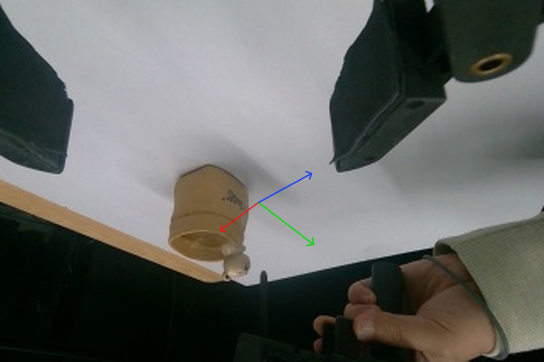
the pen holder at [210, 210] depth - 0.322 m
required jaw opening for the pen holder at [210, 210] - 0.078 m
